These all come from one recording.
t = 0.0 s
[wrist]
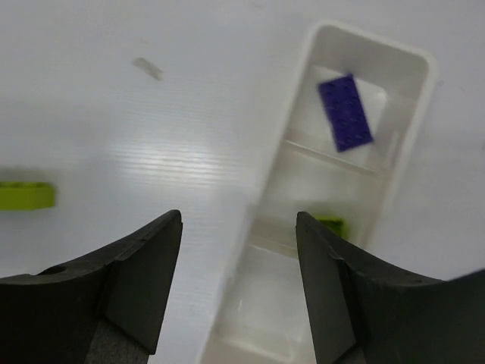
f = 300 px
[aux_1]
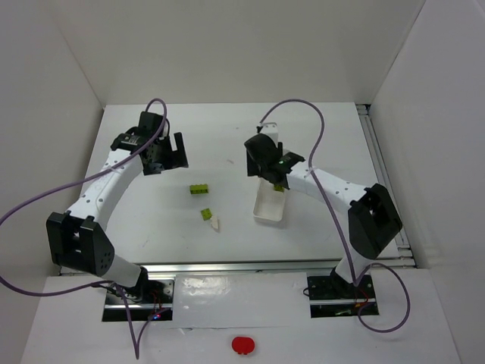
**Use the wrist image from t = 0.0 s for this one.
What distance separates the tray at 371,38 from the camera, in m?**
0.214m

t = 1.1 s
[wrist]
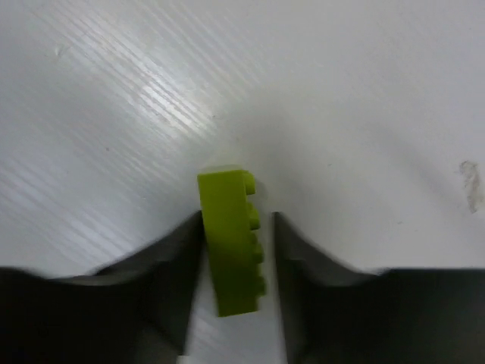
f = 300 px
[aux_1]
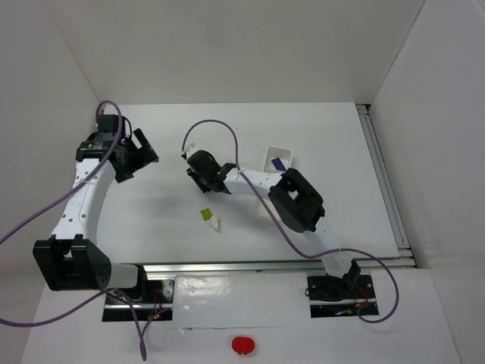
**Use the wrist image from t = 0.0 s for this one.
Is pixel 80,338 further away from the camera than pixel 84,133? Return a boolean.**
false

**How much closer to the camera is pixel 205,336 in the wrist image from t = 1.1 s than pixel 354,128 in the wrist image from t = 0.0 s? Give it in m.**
0.101m

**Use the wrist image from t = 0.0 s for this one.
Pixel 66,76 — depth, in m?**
0.277m

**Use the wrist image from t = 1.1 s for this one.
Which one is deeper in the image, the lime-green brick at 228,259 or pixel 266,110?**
pixel 266,110

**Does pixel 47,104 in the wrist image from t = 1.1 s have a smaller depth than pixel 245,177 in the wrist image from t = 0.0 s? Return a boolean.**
true

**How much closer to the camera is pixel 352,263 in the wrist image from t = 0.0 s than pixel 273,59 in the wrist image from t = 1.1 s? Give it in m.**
0.065m

